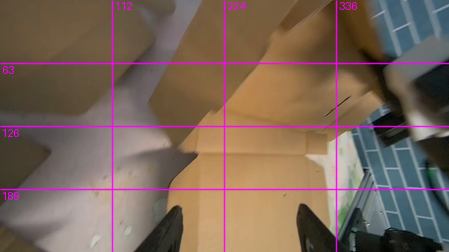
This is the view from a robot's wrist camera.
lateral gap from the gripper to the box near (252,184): Right: 2.3 cm
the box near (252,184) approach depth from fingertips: 12.5 cm
